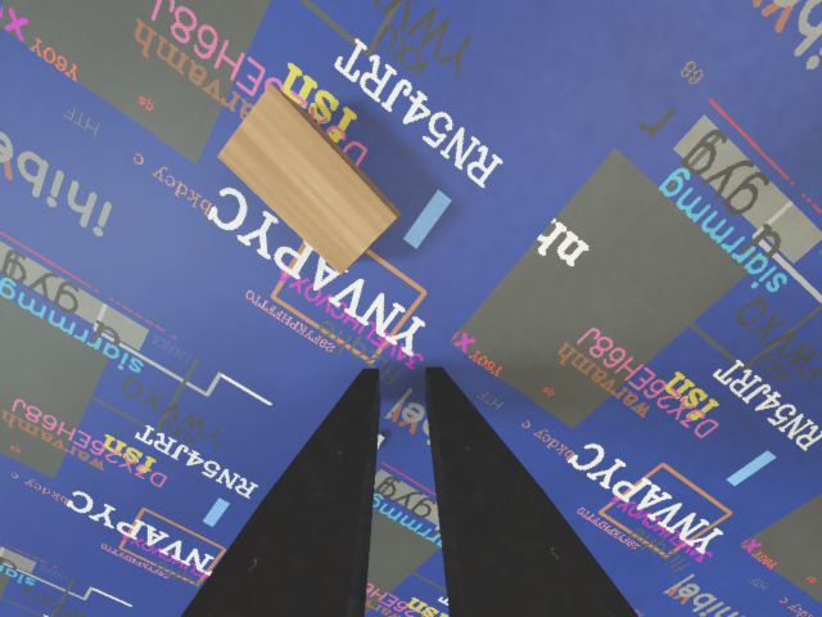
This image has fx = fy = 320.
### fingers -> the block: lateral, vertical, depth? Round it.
Left by 2 centimeters, up by 7 centimeters and back by 1 centimeter.

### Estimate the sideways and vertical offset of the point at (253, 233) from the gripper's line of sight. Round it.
Left by 5 centimeters and up by 5 centimeters.

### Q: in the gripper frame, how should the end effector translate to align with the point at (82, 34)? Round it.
Left by 9 centimeters and up by 11 centimeters.

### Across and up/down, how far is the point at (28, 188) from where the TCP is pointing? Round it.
Left by 12 centimeters and up by 7 centimeters.

